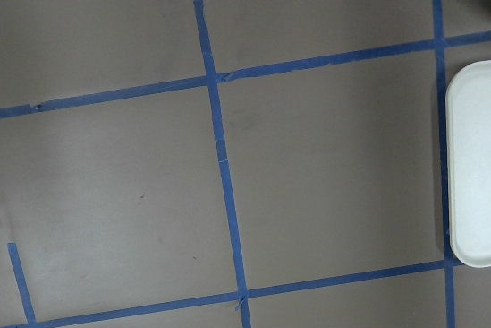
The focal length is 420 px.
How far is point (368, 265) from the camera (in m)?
0.477
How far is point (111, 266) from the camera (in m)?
0.471
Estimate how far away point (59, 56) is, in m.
0.424
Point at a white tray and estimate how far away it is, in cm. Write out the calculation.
Location: (477, 94)
Edges: (477, 63), (477, 266)
Size in pixels = 266 − 63 = 203 px
Actual size ≈ 22.3 cm
Depth = focal length × actual size ÷ size in pixels = 420 × 22.3 ÷ 203 = 46.1 cm
